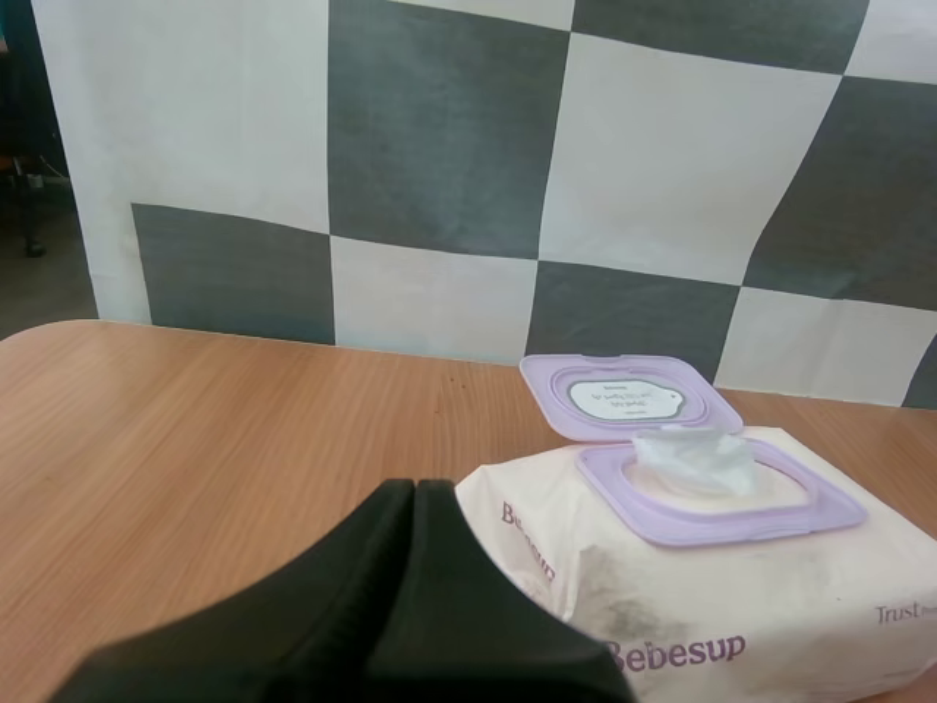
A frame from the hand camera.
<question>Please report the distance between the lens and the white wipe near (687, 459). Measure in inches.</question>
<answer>Approx. 8.8 in.</answer>
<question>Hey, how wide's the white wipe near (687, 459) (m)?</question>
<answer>Approx. 0.025 m.</answer>
